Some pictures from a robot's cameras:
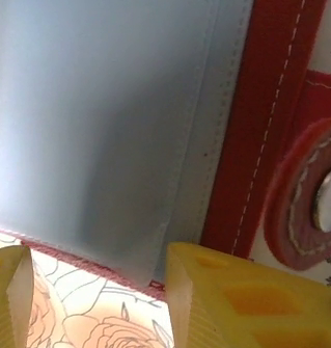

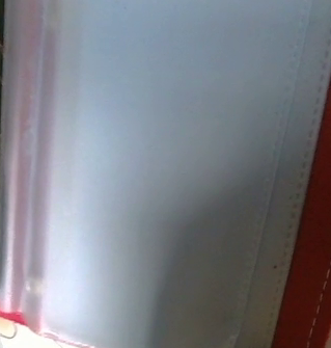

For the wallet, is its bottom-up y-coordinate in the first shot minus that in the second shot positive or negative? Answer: positive
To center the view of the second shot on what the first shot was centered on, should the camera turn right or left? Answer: right
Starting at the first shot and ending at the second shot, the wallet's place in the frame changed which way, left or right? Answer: right
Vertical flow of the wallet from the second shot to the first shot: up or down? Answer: up
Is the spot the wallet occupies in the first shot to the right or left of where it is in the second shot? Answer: left
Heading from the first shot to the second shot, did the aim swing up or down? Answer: up
